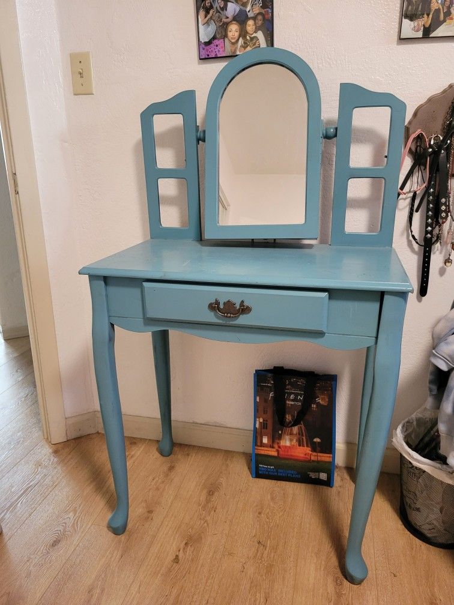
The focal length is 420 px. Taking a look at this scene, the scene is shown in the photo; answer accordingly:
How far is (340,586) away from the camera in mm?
1056

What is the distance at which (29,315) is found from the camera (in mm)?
1524

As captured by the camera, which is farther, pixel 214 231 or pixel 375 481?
pixel 214 231

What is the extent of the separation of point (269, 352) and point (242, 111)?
0.75 metres

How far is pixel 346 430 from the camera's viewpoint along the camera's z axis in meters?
1.44

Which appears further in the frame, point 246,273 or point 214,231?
point 214,231

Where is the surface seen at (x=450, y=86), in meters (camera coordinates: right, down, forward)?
(0.57, -0.55, 1.08)

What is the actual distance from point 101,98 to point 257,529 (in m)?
1.39

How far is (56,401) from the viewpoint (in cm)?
160

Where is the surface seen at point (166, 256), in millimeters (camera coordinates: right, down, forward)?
(-156, -119, 1094)

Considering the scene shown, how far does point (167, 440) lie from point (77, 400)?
398 mm

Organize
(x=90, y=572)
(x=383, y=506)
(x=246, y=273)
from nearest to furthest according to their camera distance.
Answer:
1. (x=246, y=273)
2. (x=90, y=572)
3. (x=383, y=506)

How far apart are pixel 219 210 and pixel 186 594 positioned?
1.00m

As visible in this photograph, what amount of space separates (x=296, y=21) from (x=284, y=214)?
20.2 inches

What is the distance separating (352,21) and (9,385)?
6.72ft

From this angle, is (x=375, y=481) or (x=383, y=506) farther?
(x=383, y=506)

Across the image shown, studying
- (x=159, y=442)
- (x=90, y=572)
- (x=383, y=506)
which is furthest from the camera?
(x=159, y=442)

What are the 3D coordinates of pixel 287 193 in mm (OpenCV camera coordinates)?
(168, -301, 1168)

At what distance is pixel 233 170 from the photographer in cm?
121

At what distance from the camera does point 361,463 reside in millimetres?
979

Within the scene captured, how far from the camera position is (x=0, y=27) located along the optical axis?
126 centimetres

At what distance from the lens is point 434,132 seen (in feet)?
3.67

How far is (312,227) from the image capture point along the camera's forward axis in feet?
3.77
